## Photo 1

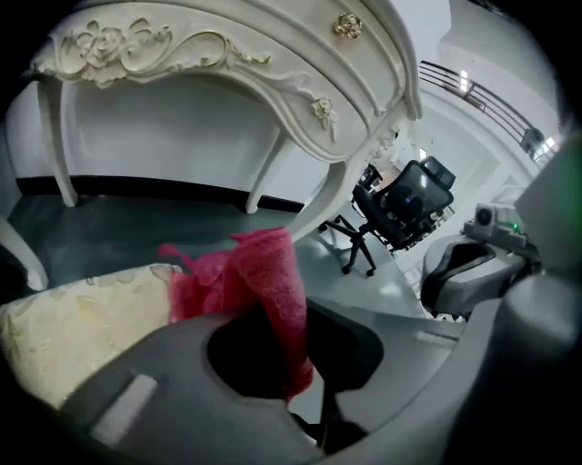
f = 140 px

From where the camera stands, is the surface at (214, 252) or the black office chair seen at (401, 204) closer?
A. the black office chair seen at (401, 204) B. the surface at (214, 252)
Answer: B
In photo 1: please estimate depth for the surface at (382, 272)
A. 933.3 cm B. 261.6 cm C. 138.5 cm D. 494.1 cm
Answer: C
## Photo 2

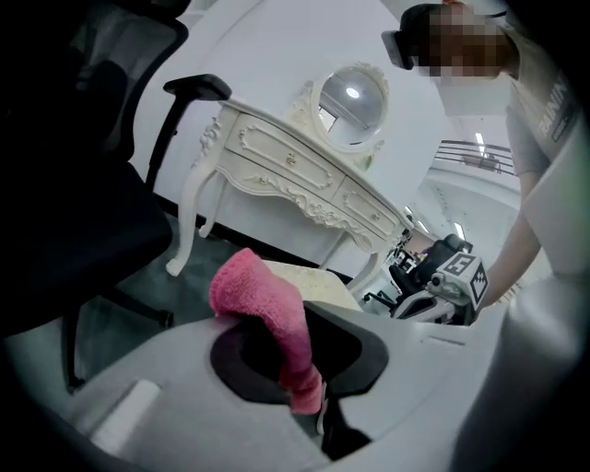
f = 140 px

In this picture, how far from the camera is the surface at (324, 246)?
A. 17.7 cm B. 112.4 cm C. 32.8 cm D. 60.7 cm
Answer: B
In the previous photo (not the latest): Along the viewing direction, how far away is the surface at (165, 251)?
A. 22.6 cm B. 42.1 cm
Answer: B
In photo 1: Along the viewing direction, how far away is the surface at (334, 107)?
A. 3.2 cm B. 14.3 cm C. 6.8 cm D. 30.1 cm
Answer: B
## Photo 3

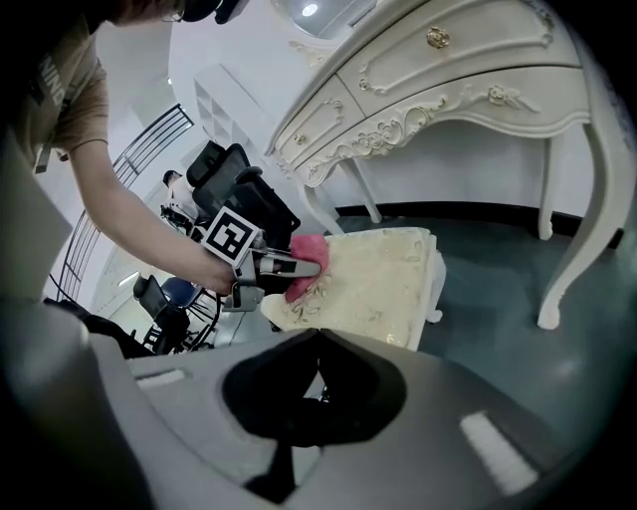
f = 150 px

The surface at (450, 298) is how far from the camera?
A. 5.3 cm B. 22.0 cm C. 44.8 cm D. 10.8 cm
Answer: C
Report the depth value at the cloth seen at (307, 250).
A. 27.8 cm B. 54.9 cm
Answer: A
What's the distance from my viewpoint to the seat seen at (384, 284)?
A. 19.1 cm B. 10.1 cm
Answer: A
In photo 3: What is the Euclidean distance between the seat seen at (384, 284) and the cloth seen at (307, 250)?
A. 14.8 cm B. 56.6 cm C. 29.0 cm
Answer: A
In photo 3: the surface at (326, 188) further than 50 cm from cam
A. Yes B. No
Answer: A
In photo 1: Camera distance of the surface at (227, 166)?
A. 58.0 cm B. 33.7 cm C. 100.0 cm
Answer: A
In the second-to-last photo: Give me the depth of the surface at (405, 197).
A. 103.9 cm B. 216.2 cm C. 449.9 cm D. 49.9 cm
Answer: A
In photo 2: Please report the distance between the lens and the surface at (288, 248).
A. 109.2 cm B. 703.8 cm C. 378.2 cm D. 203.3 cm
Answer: A
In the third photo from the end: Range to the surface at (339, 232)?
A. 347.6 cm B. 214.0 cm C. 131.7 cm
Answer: C
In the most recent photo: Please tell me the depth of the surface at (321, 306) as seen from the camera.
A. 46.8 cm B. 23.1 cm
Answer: B
